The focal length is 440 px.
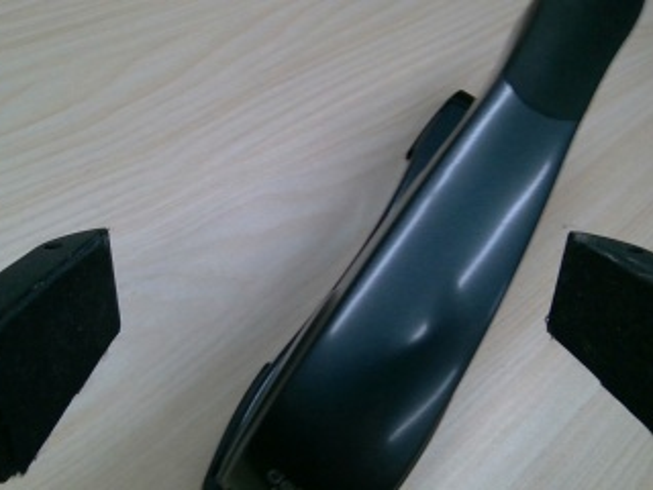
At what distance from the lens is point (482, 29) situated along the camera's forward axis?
11.75 inches

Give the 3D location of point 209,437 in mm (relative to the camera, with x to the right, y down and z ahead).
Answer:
(-43, 71, 160)

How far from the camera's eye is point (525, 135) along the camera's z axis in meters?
0.136

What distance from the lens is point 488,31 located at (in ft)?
0.982

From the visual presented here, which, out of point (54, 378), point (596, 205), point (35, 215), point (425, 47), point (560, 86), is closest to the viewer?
point (54, 378)

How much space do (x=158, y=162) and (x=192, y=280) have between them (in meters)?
0.062

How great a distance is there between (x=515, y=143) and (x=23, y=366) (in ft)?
0.439

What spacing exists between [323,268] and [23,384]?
14.4 cm

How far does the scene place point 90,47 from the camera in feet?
0.734

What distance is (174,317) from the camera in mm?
176

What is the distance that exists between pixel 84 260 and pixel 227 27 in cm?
21.3

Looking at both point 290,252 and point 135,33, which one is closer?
point 290,252

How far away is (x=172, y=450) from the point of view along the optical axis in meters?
0.156

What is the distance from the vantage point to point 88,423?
0.154 meters

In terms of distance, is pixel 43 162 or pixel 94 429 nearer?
pixel 94 429

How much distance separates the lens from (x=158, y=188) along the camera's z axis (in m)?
0.199

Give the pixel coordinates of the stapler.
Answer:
(423, 327)

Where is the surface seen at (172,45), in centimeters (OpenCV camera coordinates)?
(-8.4, -10.8, 23.6)
